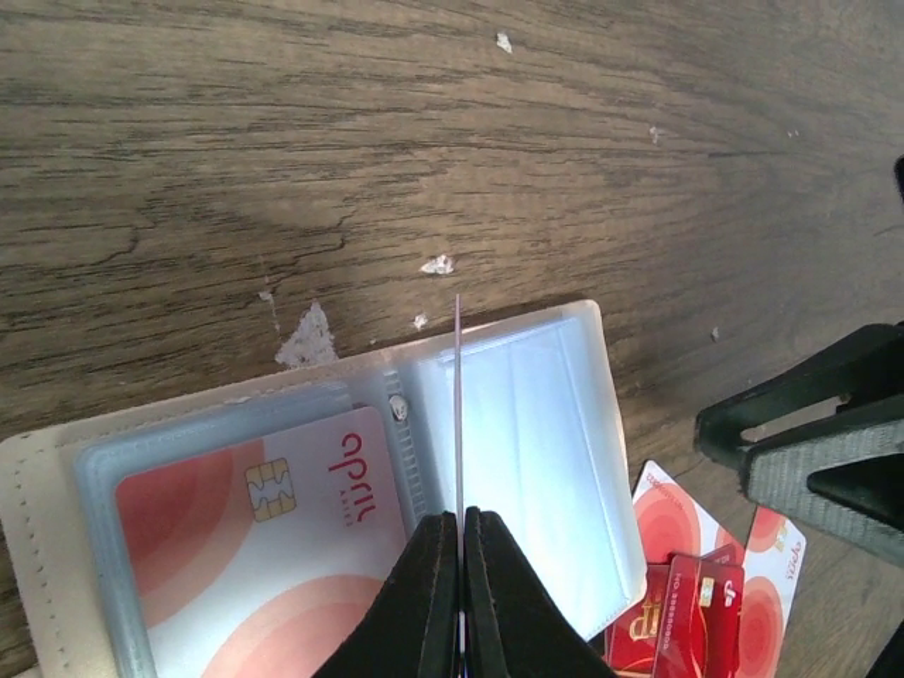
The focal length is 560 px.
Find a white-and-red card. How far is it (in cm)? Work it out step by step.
Pixel: (264, 543)
Edge pixels: (138, 589), (402, 525)
Apparent size = sqrt((402 - 138)^2 + (589 - 525)^2) = 272 px
True size: about 5.4 cm
Distance from the camera = focal length * true size / apparent size = 560 * 5.4 / 272 = 11.1 cm
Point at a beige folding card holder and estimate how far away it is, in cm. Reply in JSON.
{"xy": [551, 349], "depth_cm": 16.5}
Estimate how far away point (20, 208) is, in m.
0.099
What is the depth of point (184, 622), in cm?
10.2
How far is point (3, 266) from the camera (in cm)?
9.7
